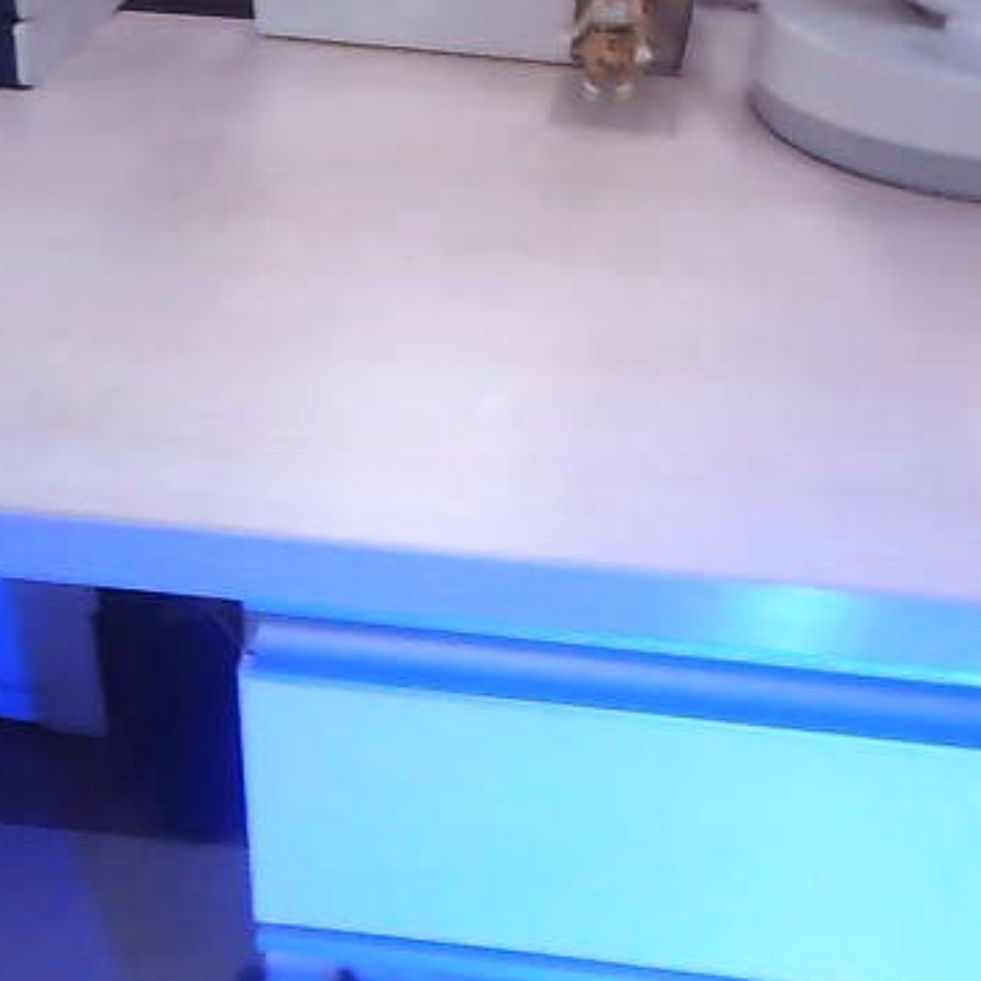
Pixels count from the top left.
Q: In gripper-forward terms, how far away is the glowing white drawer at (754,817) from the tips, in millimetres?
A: 224
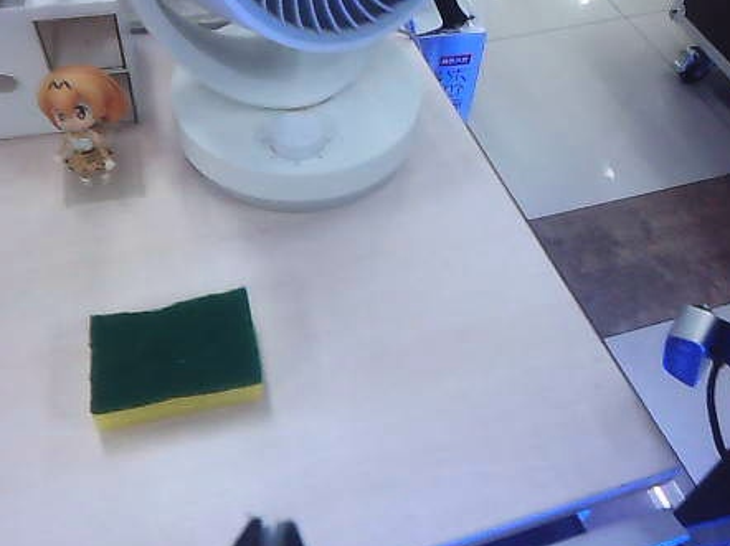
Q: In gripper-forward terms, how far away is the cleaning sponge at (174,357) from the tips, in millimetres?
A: 303
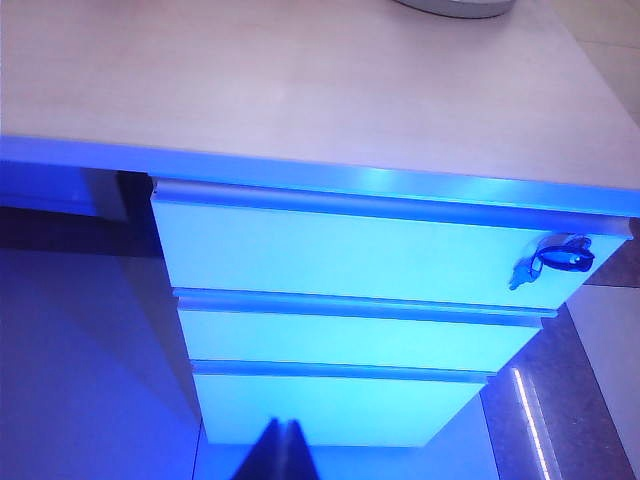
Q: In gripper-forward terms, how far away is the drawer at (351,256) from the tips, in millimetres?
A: 299
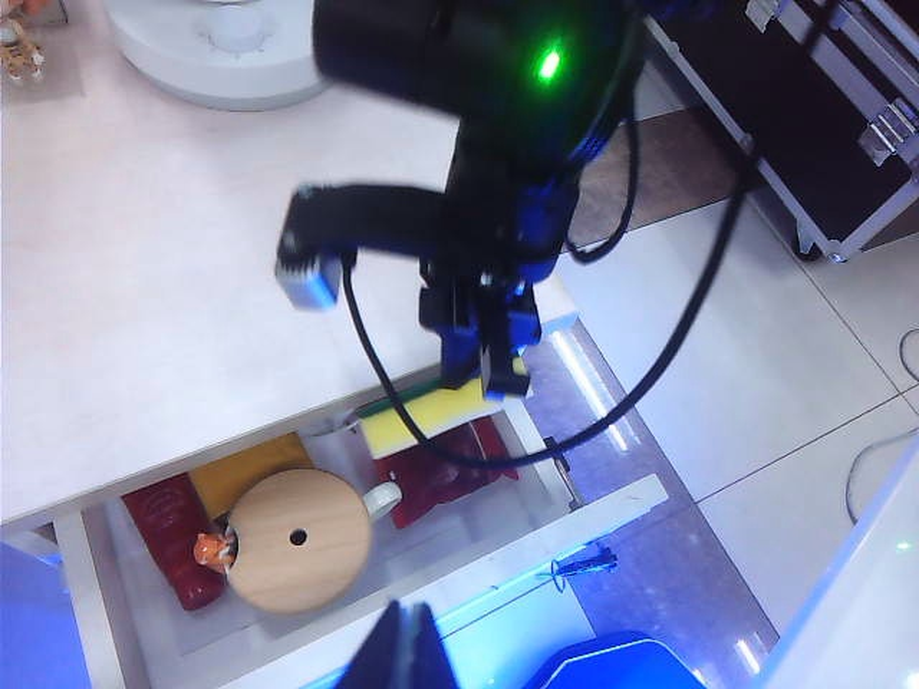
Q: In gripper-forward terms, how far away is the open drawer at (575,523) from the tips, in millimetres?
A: 289
